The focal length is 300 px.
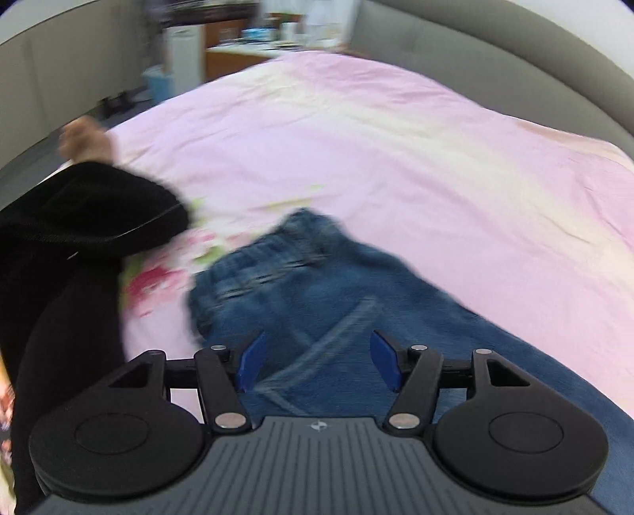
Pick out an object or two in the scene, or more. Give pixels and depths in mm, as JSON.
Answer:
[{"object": "grey headboard", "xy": [495, 60], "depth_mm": 724}]

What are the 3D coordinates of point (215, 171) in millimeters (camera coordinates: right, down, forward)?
(-148, -134, 395)

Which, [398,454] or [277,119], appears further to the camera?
[277,119]

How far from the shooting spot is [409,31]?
838 mm

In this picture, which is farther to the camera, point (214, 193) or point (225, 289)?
point (214, 193)

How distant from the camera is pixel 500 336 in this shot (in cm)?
26.6

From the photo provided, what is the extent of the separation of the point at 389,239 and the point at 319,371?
0.648ft

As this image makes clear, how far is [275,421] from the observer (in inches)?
2.40

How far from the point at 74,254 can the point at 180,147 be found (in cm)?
25.3

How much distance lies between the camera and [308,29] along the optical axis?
1145 mm

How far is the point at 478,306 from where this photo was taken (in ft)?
1.026

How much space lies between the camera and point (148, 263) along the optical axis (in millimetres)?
298

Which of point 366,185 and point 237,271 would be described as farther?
point 366,185

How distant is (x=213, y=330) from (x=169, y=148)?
352 millimetres

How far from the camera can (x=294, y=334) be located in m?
0.244

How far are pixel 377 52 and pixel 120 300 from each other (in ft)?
3.992

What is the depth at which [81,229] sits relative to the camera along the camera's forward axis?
0.789ft

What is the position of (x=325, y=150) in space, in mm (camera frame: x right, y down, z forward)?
(12, -189, 467)
